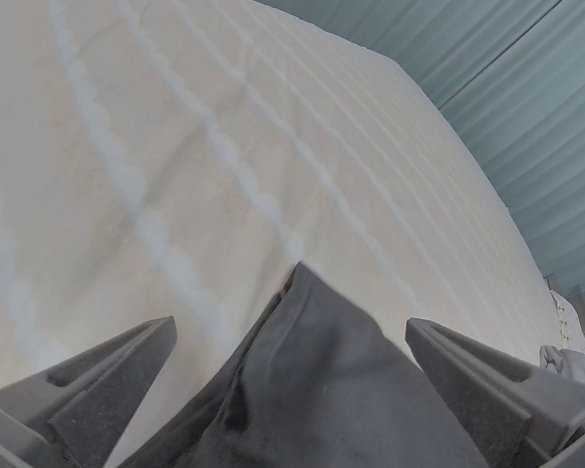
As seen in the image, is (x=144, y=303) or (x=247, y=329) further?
(x=247, y=329)

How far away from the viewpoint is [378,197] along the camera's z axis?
0.28 m

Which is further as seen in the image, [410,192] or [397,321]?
[410,192]

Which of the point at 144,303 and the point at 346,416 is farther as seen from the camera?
the point at 346,416

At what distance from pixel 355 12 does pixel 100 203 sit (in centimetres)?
180.6

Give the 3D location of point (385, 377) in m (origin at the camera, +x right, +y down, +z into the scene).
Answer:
(0.066, 0.104, 0.164)

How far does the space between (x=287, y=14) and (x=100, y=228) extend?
24.32 inches

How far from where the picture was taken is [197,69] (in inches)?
7.92

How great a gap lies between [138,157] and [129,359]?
12.0 cm

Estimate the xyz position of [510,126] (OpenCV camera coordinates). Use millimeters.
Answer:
(1177, -537, 1003)

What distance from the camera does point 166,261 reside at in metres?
0.13

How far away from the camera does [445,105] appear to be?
1165mm

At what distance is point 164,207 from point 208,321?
69mm

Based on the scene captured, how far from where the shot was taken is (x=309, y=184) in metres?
0.22

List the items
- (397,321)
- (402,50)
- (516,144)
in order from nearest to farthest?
1. (397,321)
2. (516,144)
3. (402,50)

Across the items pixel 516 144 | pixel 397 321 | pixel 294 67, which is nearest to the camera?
pixel 397 321

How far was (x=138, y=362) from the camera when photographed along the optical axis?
71 mm

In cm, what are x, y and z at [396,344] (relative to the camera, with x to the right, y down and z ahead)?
(8.8, 9.6, 19.9)

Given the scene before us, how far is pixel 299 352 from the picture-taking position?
0.14 meters

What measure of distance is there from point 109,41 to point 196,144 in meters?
0.14

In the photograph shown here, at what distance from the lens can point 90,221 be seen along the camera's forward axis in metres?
0.11

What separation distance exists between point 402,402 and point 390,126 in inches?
16.67

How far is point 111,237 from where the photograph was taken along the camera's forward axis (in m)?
0.11
